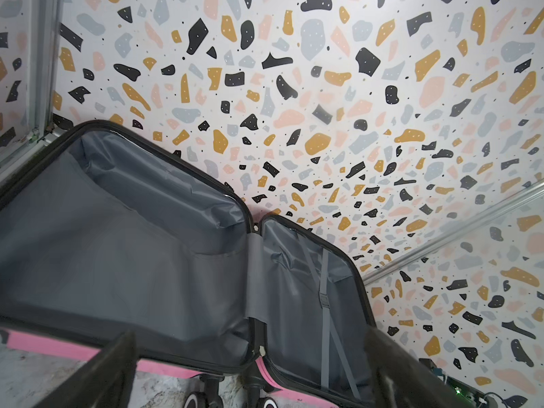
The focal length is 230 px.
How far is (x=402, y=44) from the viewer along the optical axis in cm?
48.7

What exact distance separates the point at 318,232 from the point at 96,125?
2.272 ft

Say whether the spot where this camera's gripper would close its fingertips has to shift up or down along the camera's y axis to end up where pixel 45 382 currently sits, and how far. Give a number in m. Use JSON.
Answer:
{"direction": "down", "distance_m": 0.172}

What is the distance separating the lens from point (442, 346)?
765 mm

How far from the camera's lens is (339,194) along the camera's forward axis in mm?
721

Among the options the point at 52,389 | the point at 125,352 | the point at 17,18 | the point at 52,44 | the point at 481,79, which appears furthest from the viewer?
the point at 481,79

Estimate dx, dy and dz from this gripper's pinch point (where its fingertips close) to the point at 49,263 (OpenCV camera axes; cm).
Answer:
(-32.6, 3.0, 21.8)

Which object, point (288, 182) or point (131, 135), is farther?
point (288, 182)

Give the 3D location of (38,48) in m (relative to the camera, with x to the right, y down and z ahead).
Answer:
(-0.435, -0.271, 0.396)

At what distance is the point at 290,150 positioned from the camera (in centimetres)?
61.1

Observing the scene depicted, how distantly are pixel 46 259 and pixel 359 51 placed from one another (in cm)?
64.8

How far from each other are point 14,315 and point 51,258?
0.274 feet

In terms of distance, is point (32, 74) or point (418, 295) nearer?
point (32, 74)

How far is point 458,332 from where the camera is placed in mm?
753

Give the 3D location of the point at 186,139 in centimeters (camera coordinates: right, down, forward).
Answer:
(-21.8, -14.9, 56.1)

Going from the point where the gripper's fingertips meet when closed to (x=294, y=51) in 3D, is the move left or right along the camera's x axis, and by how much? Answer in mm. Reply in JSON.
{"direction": "right", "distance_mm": 50}

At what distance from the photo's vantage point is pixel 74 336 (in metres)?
0.262

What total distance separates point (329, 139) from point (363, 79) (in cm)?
13.7

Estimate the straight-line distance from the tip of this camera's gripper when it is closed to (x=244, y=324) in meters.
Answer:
0.368

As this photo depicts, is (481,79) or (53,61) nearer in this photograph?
(53,61)

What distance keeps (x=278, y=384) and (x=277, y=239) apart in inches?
13.16

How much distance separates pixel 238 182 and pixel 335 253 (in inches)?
14.79

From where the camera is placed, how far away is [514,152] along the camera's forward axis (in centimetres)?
67.2

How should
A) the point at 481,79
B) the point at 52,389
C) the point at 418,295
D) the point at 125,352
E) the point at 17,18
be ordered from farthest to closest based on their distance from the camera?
the point at 418,295 > the point at 481,79 > the point at 17,18 > the point at 52,389 > the point at 125,352

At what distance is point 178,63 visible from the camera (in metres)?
0.456

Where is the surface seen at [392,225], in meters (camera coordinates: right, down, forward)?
(0.412, 0.072, 0.829)

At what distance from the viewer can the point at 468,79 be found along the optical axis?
1.784ft
